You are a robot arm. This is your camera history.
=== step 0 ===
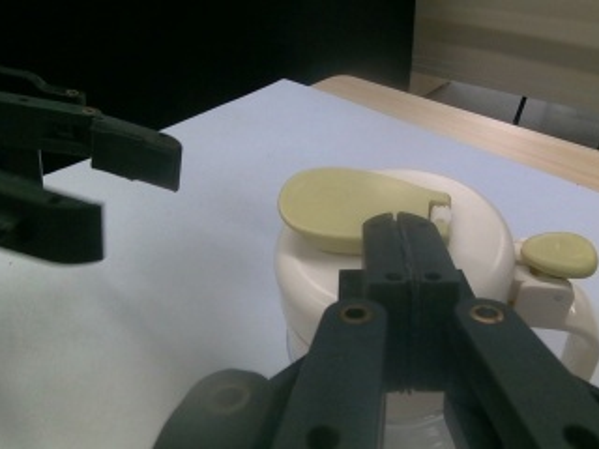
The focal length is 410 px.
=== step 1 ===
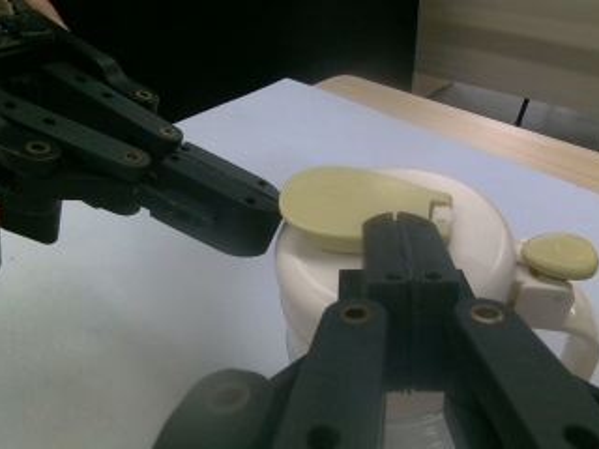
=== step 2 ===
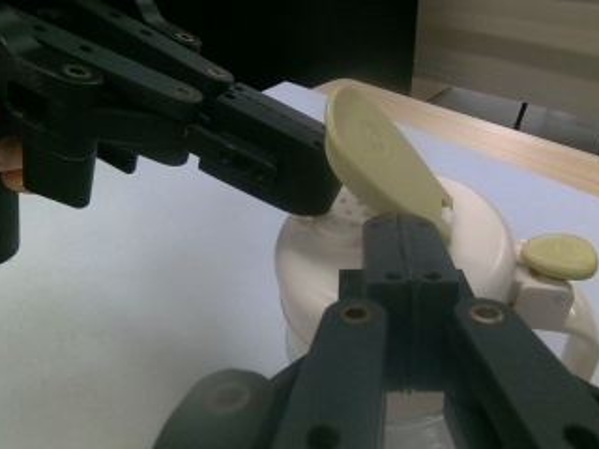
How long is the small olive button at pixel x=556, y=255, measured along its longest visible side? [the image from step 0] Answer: Roughly 2.2 cm.
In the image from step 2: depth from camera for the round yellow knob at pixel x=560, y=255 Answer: Roughly 12.2 cm from the viewpoint.
